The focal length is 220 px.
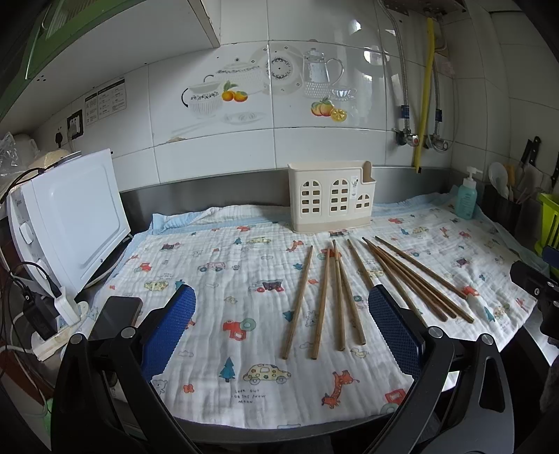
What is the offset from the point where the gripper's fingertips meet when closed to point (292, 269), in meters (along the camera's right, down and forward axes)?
(0.018, 0.038, 0.228)

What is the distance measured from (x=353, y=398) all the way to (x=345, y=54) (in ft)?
2.297

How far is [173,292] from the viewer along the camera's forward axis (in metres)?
0.310

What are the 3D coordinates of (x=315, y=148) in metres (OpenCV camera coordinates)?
(0.090, -0.205, 0.544)

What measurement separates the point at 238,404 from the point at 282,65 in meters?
0.647

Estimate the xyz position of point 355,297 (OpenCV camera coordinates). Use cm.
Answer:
(10.6, 10.4, 28.9)

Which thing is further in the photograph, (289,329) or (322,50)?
(322,50)

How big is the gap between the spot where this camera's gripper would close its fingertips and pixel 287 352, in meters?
0.138

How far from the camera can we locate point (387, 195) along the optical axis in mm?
597

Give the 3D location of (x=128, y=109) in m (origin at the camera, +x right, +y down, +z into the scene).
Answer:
(-0.426, -0.322, 0.416)

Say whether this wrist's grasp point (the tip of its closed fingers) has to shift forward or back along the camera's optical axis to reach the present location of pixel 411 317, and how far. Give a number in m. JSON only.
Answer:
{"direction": "back", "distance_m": 0.057}

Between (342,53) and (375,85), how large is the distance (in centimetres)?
12.9

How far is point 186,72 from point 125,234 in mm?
454

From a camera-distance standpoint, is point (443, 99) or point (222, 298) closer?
point (222, 298)

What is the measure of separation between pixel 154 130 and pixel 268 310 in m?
0.523

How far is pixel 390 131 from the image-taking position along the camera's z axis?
0.538 metres

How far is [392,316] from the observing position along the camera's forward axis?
0.266ft

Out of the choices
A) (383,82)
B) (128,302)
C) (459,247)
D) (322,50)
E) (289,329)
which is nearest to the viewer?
(289,329)

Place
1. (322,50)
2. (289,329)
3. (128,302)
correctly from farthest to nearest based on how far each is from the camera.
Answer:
(322,50), (128,302), (289,329)

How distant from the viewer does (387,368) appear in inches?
7.04

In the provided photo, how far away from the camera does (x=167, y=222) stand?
1.666ft

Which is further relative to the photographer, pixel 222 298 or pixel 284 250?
pixel 284 250

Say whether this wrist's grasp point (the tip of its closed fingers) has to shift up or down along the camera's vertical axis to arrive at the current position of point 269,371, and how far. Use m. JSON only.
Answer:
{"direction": "down", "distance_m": 0.123}

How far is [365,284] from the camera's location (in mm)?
311

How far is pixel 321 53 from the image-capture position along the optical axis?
425 mm

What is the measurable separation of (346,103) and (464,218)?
490 millimetres

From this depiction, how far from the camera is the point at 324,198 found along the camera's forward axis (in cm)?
43.5
